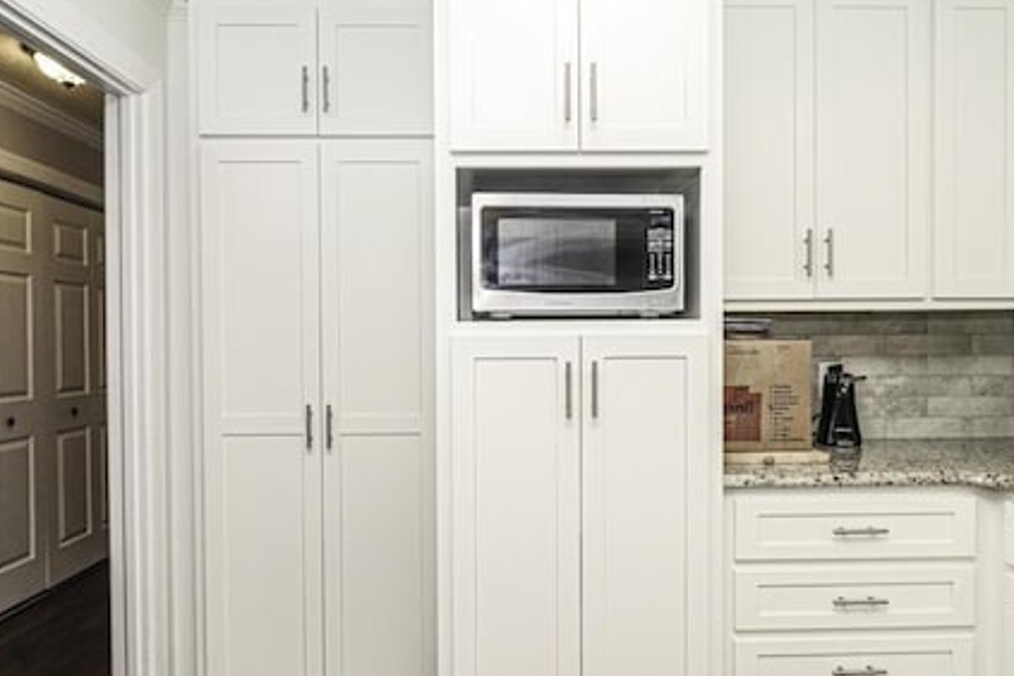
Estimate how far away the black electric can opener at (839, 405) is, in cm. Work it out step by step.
Opposite edges: (839, 362), (838, 448)
Real span ≈ 27.1 cm
Apparent span = √((839 − 838)² + (448 − 362)²) = 86 px
Focal length ≈ 890 px
Depth = focal length × real span ÷ apparent span = 890 × 27.1 ÷ 86 = 280.5 cm
